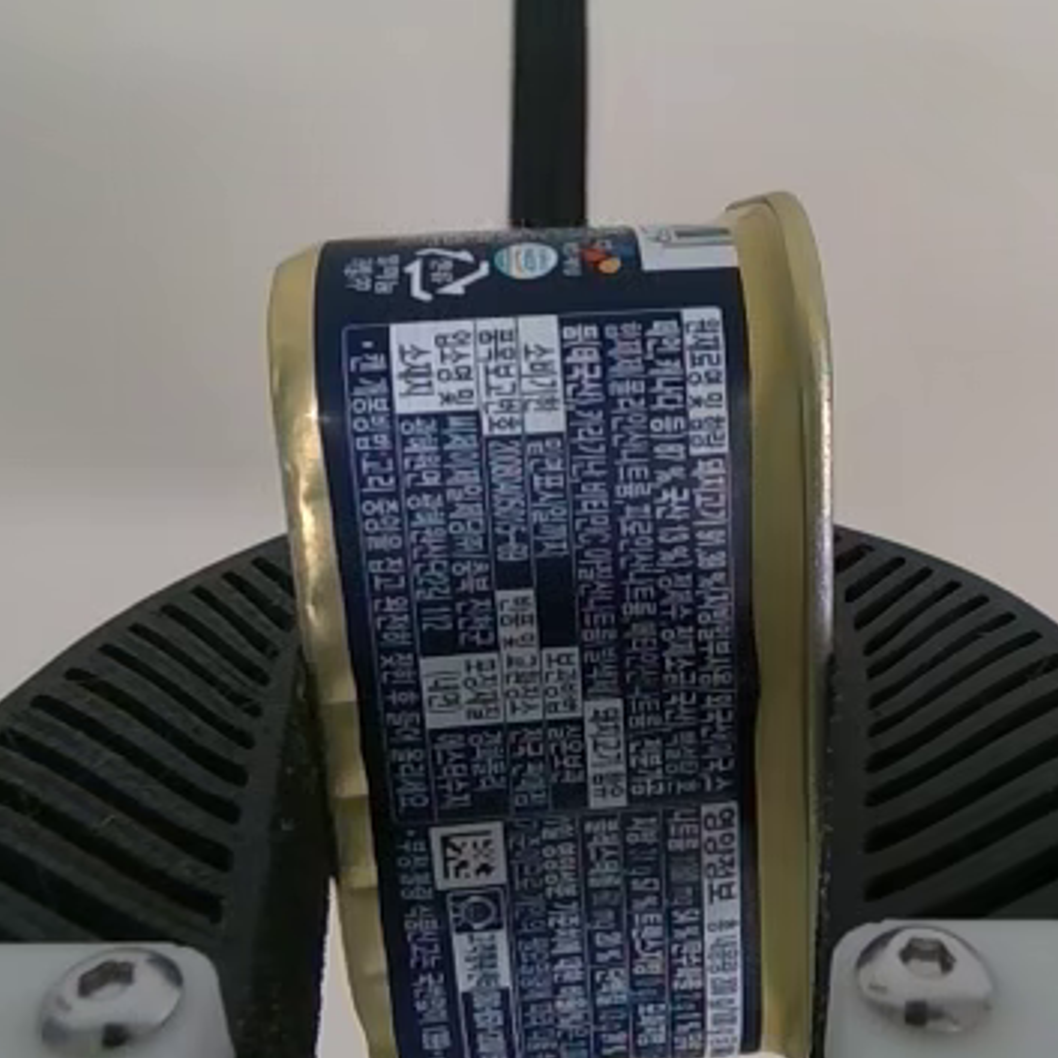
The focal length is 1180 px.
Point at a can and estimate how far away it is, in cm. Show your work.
Pixel: (555, 436)
Edge pixels: (317, 673), (827, 625)
Size in the image = √((827 - 317)² + (673 - 625)²) = 512 px
Physical size ≈ 4.3 cm
Distance = focal length · physical size / size in the image = 1180 · 4.3 / 512 = 9.9 cm
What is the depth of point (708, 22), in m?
0.406
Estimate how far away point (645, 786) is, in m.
0.104
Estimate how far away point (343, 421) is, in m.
0.095
